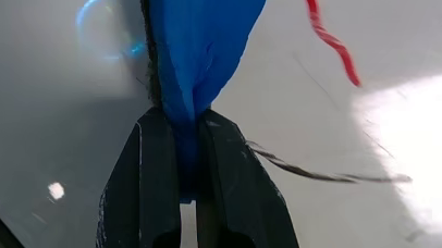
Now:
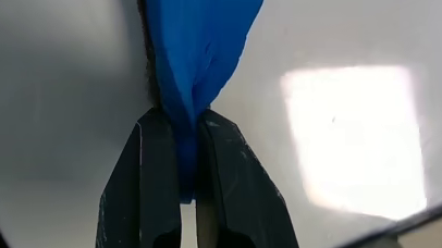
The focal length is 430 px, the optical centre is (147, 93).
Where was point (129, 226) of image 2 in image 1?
on the gripper
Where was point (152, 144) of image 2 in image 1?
on the gripper
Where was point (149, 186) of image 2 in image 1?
on the gripper
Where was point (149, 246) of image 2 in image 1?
on the gripper
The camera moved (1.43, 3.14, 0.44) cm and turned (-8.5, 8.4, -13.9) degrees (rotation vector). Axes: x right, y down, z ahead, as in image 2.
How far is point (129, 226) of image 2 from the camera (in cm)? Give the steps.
Same point in image 1: it moves with the camera, so can't triangulate
Estimated depth ~ 7.9 cm
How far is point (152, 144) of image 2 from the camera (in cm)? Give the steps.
Same point in image 1: it moves with the camera, so can't triangulate
Estimated depth ~ 10.0 cm
